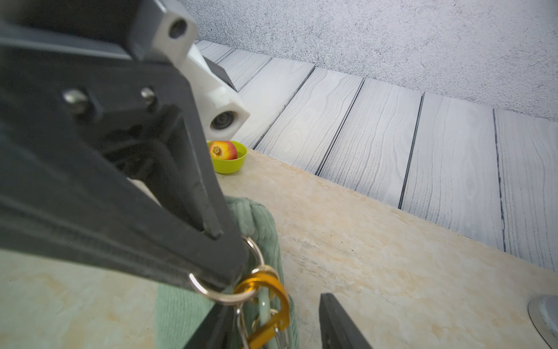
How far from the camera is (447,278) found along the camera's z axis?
0.34 m

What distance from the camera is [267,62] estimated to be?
506 mm

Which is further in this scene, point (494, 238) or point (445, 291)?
point (494, 238)

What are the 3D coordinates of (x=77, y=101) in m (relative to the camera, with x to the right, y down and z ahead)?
(-0.055, -0.021, 0.054)

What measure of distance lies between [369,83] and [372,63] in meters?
0.04

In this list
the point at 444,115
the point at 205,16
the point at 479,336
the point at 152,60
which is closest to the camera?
the point at 152,60

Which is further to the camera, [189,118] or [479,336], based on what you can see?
[479,336]

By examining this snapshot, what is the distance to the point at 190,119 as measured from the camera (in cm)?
7.7

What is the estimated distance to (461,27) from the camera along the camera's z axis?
1.120 feet

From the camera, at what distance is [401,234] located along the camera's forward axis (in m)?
0.41

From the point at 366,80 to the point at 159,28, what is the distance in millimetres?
469

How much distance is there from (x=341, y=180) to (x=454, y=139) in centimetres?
24.5

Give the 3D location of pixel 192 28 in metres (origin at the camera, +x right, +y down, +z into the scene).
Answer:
(-0.033, -0.057, 0.076)

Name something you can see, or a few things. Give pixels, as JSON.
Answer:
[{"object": "decoration", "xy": [282, 297]}, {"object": "gold ring", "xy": [211, 294]}]

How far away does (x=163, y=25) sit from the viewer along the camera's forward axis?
0.07m

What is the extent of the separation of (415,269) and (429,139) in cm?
25.6

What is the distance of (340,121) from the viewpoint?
0.48 metres

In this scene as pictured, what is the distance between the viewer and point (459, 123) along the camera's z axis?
0.39 m
